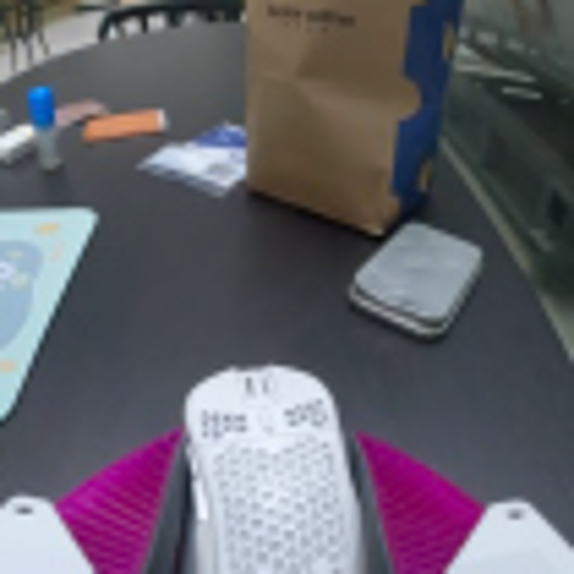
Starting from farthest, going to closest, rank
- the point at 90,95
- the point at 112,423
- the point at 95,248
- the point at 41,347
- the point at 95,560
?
the point at 90,95, the point at 95,248, the point at 41,347, the point at 112,423, the point at 95,560

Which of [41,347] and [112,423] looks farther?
[41,347]

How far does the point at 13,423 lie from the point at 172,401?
8.4 centimetres

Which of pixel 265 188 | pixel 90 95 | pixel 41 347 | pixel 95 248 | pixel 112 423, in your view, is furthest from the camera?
pixel 90 95

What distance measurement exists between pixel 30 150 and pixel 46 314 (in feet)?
0.97

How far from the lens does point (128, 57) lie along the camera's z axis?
2.797ft

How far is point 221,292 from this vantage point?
0.30 metres

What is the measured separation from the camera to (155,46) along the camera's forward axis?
93.4cm

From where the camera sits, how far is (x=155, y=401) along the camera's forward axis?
22.7 centimetres

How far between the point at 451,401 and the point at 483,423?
0.02 metres

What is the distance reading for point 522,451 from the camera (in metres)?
0.21

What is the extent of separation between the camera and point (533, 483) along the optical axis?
193 mm

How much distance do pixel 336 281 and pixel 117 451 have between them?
0.17 meters

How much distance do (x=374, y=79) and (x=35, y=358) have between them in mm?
269

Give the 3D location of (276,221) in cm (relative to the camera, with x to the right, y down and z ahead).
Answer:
(-0.8, -5.0, 36.5)

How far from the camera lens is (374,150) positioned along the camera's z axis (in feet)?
1.03

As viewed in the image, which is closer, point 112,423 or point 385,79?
point 112,423

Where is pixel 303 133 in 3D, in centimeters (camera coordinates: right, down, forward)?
(1.2, -10.9, 33.0)

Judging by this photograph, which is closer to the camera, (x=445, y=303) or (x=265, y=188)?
(x=445, y=303)

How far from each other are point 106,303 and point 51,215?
0.432 feet

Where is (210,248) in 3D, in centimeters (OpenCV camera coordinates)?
(-5.3, -2.7, 33.1)

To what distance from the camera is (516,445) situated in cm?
21.0

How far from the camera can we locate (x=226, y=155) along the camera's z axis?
1.463ft
